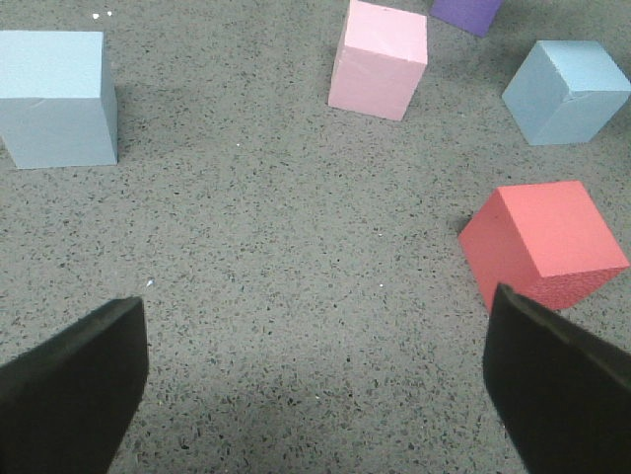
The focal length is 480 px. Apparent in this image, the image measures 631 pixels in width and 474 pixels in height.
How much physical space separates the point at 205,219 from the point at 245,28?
20.5 centimetres

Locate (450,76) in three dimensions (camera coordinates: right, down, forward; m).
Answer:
(0.122, -0.126, 0.443)

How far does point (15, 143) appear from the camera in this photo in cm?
29.4

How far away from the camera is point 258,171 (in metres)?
0.34

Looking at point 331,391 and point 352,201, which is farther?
point 352,201

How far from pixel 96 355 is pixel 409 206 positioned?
29.2cm

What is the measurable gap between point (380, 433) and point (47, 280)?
7.99 inches

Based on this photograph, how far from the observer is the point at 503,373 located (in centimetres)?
9.3

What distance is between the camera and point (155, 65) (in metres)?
0.39

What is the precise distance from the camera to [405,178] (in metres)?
0.36

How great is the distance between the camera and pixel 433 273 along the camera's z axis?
0.32 meters

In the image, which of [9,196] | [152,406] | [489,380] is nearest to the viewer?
[489,380]

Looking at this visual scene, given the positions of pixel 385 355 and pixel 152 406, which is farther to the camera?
pixel 385 355

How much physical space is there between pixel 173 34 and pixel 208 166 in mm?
144

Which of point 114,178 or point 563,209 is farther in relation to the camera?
point 114,178

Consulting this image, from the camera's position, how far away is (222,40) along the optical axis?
0.42 m

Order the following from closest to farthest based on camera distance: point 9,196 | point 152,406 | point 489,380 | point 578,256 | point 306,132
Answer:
point 489,380 → point 152,406 → point 578,256 → point 9,196 → point 306,132

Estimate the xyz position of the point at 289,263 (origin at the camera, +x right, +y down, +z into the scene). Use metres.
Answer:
(-0.017, 0.031, 0.308)

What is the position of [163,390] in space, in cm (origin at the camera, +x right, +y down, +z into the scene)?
(-8.0, 9.1, 25.4)

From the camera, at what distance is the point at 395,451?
0.26 m

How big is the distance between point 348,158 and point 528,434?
0.29m

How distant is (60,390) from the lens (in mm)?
70

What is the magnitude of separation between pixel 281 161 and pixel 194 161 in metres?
0.06
